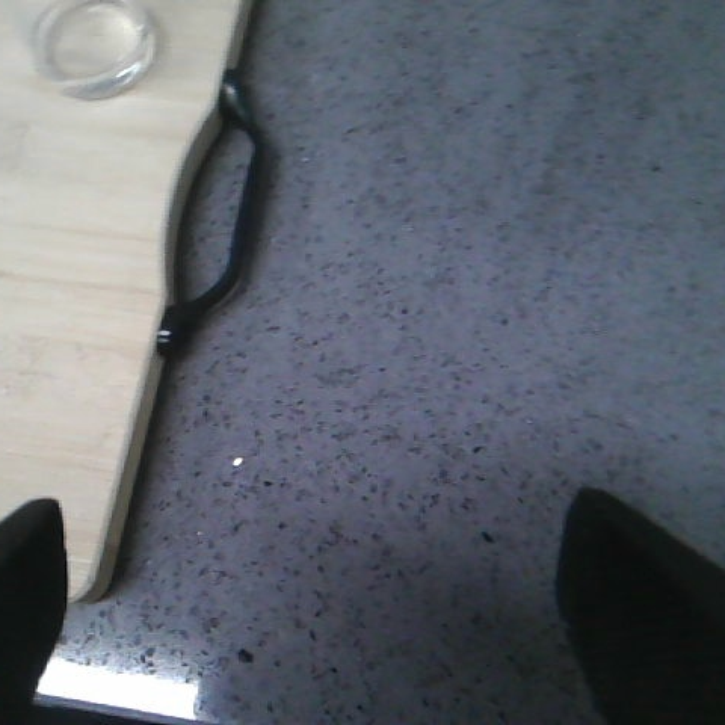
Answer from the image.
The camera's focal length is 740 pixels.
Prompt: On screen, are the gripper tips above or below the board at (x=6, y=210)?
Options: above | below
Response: below

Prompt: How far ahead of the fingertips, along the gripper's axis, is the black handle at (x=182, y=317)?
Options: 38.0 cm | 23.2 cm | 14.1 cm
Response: 14.1 cm

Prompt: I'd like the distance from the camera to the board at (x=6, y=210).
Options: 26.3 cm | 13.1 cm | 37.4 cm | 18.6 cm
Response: 26.3 cm

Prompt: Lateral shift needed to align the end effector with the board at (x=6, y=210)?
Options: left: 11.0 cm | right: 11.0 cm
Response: left: 11.0 cm

